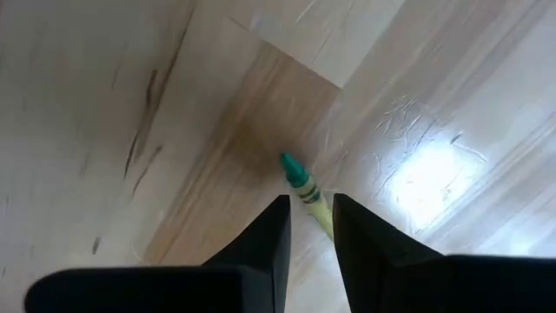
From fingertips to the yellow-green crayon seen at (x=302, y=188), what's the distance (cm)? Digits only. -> 0.7
